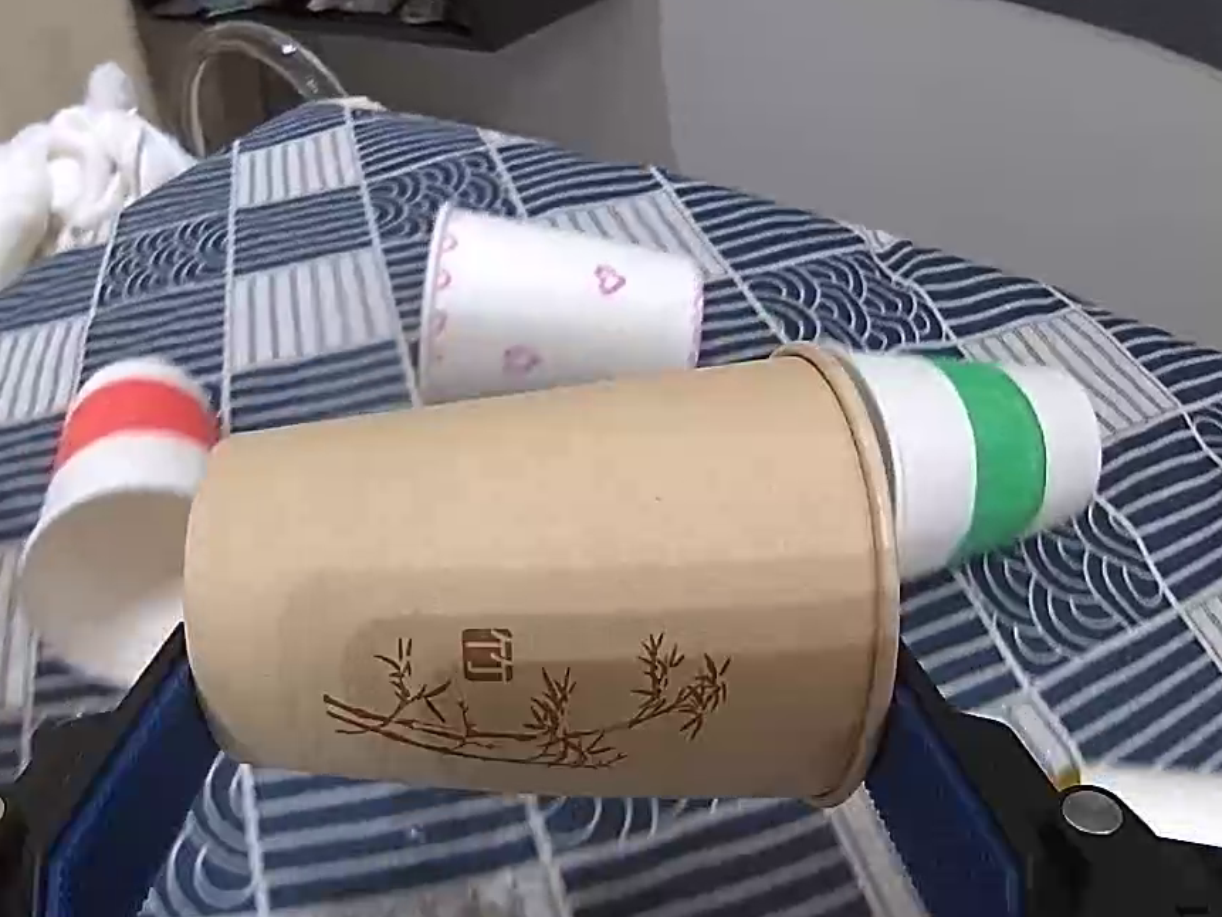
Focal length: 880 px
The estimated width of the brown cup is 2 inches.
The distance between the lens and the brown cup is 4 inches.
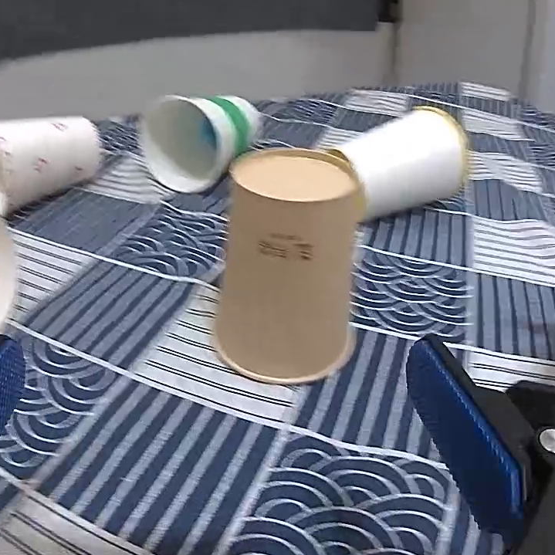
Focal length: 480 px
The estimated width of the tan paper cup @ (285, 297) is 2 inches.
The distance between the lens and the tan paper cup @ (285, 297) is 7 inches.
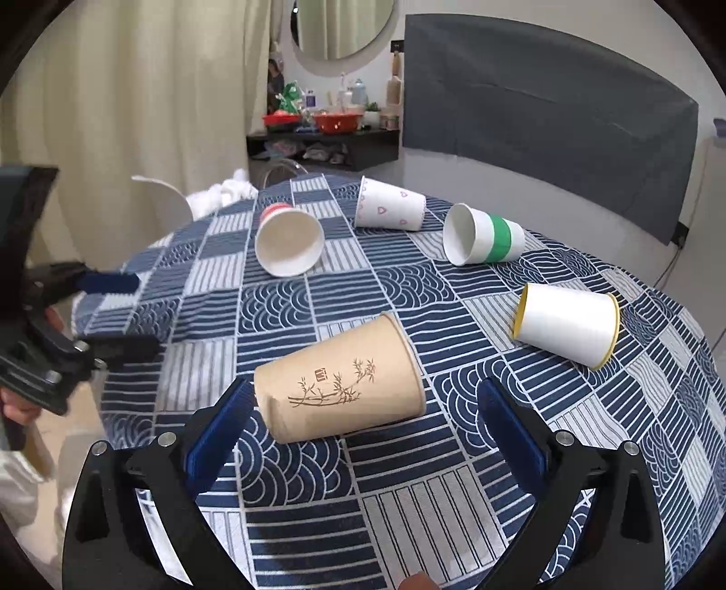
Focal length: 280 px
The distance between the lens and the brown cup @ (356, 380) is 5 inches.
